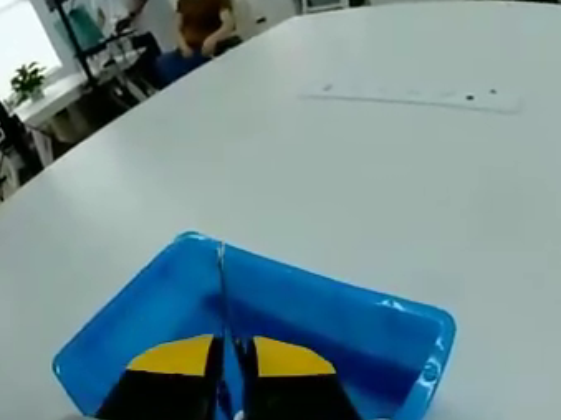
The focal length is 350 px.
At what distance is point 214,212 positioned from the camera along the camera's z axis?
0.32 metres

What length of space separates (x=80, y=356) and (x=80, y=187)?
1.220 feet

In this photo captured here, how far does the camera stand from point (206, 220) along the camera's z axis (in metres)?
0.31

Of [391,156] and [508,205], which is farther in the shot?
[391,156]

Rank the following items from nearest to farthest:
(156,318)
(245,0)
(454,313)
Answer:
(454,313) < (156,318) < (245,0)

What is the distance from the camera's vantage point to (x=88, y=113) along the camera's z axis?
7.618ft

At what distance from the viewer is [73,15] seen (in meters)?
1.36

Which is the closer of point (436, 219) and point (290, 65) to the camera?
point (436, 219)

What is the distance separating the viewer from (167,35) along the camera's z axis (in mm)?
3800

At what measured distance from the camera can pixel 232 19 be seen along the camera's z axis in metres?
1.86

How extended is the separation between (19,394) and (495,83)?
56.4 centimetres

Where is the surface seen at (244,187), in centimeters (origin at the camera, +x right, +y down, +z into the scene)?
(-3.5, -2.1, 33.3)

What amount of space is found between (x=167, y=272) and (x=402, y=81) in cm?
36.6

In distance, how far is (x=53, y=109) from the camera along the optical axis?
5.302 feet

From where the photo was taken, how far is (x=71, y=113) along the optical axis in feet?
7.40

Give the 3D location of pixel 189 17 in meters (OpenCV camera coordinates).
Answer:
(-0.525, -1.158, 1.818)

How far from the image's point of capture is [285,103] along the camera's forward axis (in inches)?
18.36

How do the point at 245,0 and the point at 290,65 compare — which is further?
the point at 245,0

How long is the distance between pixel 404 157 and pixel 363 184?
4.9 centimetres

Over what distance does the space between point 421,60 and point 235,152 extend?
12.10 inches

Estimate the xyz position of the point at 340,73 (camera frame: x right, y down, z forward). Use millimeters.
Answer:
(95, -202, 494)

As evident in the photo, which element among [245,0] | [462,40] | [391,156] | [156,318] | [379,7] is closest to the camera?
[156,318]
